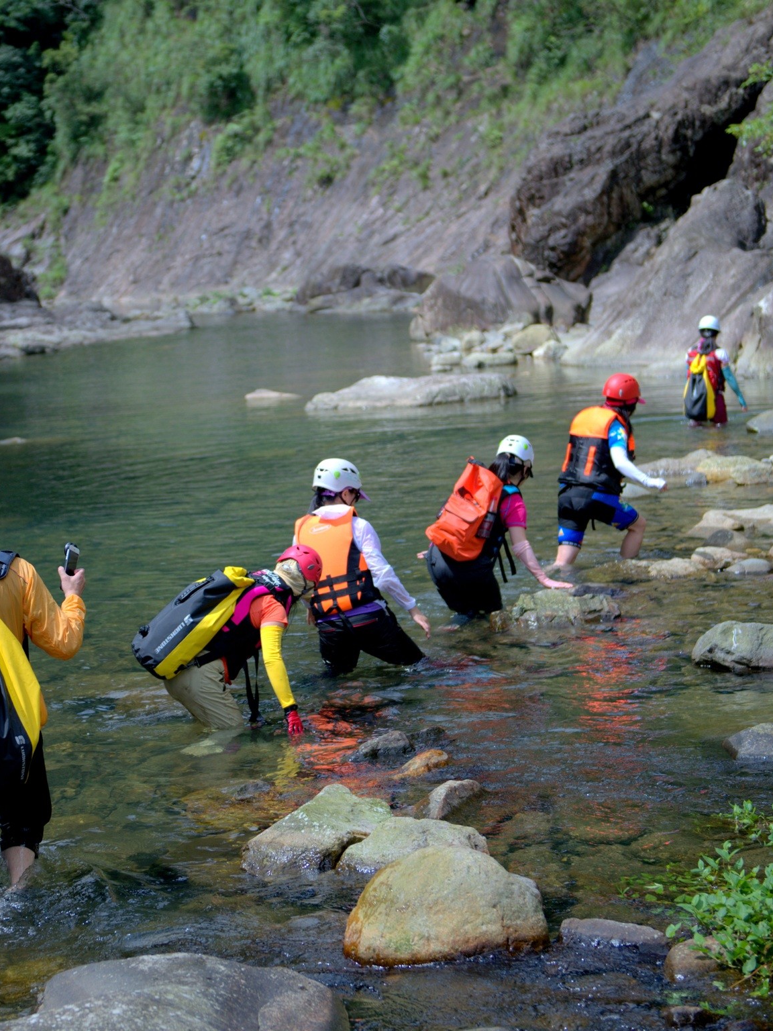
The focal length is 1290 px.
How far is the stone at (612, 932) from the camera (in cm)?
445.7
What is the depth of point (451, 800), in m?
5.844
